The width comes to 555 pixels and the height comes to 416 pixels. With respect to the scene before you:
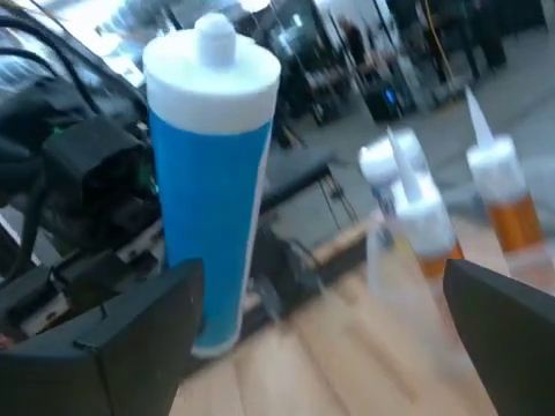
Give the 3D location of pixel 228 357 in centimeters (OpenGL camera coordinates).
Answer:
(-9.3, -28.5, -71.5)

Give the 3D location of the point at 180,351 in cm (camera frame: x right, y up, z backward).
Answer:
(-2.3, -3.4, -8.9)

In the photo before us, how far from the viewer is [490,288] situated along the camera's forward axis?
0.08 metres

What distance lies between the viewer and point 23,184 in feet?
0.84

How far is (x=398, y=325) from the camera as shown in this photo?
557 mm

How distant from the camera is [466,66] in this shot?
14.698 ft

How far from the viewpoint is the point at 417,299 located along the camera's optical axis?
0.38 meters

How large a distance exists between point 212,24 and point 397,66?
17.478 feet

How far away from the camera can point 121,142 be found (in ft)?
0.78

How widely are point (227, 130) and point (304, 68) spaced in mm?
5639

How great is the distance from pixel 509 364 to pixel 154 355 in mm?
75

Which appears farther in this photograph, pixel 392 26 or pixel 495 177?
pixel 392 26

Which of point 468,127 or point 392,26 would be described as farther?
point 392,26

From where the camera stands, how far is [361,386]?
495 millimetres

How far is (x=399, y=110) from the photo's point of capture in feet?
16.23

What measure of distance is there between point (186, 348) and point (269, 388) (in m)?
0.55

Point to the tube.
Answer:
(209, 173)

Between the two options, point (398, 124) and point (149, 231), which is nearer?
point (149, 231)
